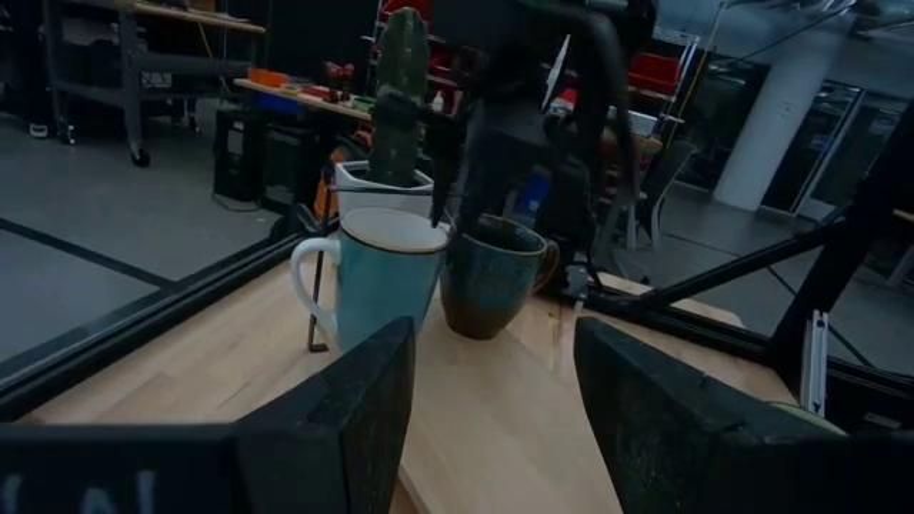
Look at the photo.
Prompt: Should the jaws be shifted right to match up with the mug at x=503, y=259? True or false?
Response: true

Prompt: In the approach direction, what's the distance between the fingertips and the mug at x=503, y=259?
Response: about 30.9 cm

